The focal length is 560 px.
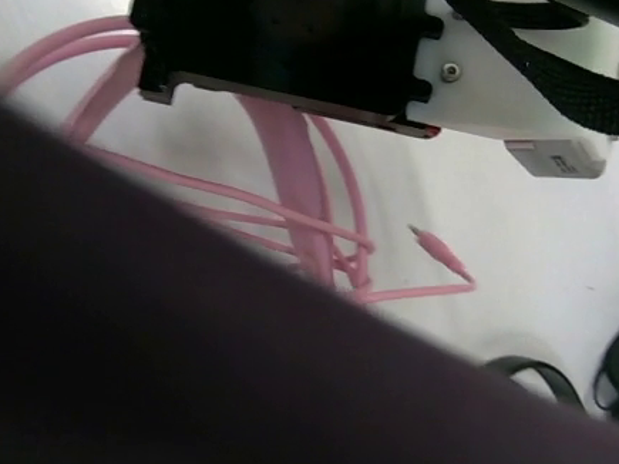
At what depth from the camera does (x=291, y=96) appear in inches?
6.58

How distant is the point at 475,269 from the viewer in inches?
15.59

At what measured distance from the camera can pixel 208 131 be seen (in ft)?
1.109

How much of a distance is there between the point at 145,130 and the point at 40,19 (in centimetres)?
7.6

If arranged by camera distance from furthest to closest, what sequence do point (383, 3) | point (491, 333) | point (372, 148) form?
1. point (491, 333)
2. point (372, 148)
3. point (383, 3)

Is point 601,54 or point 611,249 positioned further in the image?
point 611,249

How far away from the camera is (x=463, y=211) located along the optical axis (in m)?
0.387

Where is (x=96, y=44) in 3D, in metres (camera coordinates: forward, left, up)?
(0.316, 0.116, 0.102)

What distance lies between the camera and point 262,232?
351mm

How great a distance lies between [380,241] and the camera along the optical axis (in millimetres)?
374

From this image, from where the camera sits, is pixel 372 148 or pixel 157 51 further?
pixel 372 148

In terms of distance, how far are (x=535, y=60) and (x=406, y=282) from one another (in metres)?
0.278

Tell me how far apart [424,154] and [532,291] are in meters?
0.138

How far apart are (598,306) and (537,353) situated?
65 mm

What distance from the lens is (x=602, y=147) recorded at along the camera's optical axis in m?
0.171

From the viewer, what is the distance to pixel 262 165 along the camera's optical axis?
34.8cm

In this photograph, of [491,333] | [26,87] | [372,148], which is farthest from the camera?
[491,333]

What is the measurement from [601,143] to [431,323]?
0.241 meters

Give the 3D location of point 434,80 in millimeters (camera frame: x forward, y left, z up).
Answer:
(169, -38, 46)

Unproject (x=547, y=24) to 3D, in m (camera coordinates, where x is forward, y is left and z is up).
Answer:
(0.153, -0.066, 0.058)

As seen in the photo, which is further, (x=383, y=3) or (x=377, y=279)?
(x=377, y=279)

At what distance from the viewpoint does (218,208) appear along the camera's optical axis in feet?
1.128

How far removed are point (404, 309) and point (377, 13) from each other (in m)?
0.264
